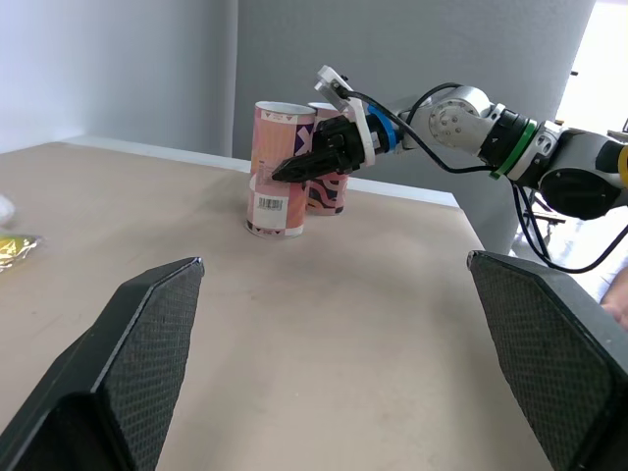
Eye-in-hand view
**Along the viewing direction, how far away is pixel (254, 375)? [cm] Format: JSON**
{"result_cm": 27.2}

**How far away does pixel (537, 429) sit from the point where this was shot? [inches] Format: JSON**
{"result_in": 2.8}

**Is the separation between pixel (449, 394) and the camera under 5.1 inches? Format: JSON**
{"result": false}

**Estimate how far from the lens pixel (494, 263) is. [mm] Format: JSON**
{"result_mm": 87}

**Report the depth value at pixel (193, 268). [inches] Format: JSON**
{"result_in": 3.8}

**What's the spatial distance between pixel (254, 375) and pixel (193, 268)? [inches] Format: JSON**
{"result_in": 7.7}

